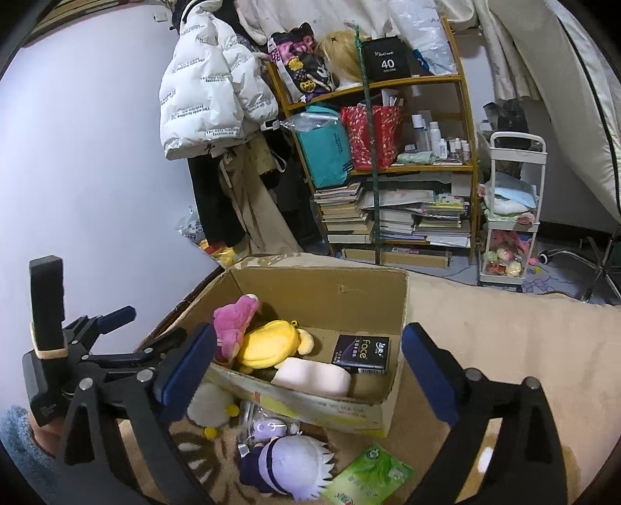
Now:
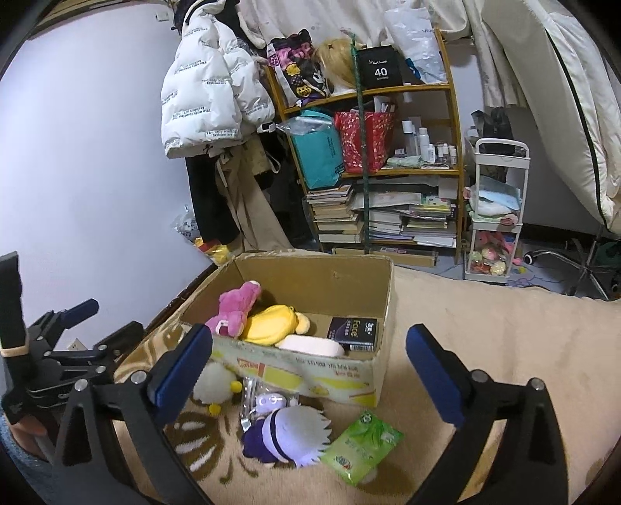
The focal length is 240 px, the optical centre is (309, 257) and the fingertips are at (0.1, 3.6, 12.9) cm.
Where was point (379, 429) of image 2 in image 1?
[387, 465]
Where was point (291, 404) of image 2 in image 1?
[291, 432]
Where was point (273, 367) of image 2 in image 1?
[270, 397]
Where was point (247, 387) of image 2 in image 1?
[244, 410]
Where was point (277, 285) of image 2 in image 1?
[278, 297]
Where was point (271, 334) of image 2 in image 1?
[270, 356]
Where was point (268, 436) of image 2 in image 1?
[264, 469]
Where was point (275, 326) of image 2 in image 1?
[274, 346]
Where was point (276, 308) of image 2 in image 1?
[276, 324]
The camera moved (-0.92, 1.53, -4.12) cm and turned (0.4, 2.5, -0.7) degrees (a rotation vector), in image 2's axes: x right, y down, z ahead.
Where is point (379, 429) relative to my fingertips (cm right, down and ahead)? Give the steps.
Same point in image 1: (387, 465)
Lens distortion: too large to triangulate
Depth ≈ 18.8 cm
Right of the camera ≈ 7.1 cm
Down from the camera ≈ 17.2 cm
From the fingertips = (right, down, depth) − fingertips = (7.1, 17.2, 18.8) − (0.1, 3.6, 12.9) = (7.0, 13.6, 5.9) cm
If I closed now, would that point be between the fingertips? no
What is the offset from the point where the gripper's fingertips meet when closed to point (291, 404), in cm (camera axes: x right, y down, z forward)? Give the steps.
Same point in image 1: (291, 432)
Lens distortion: too large to triangulate
Depth ≈ 25.2 cm
Right of the camera ≈ -2.2 cm
Down from the camera ≈ 17.9 cm
From the fingertips = (right, down, depth) − fingertips = (-2.2, 17.9, 25.2) − (0.1, 3.6, 12.9) = (-2.3, 14.3, 12.3) cm
If I closed now, would that point be between the fingertips? no
